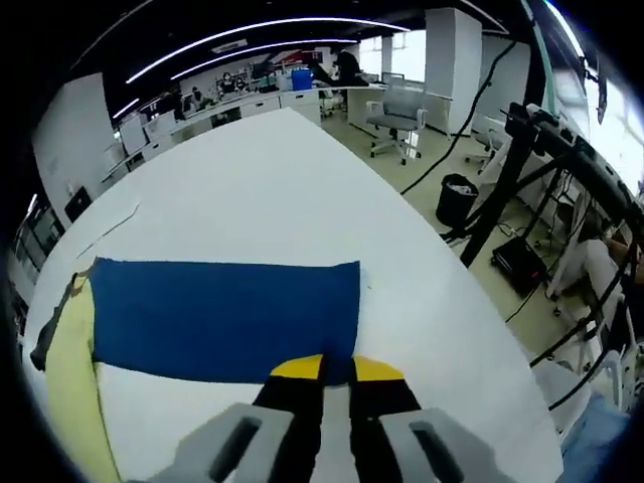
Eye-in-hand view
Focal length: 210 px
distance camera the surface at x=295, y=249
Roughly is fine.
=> The range from the camera to the surface at x=295, y=249 is 19 centimetres.
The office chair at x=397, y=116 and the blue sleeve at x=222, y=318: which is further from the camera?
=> Of the office chair at x=397, y=116 and the blue sleeve at x=222, y=318, the camera is farther from the office chair.
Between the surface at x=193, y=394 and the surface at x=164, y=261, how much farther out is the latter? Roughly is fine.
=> The extra depth of the surface at x=164, y=261 over the surface at x=193, y=394 is 10 centimetres.
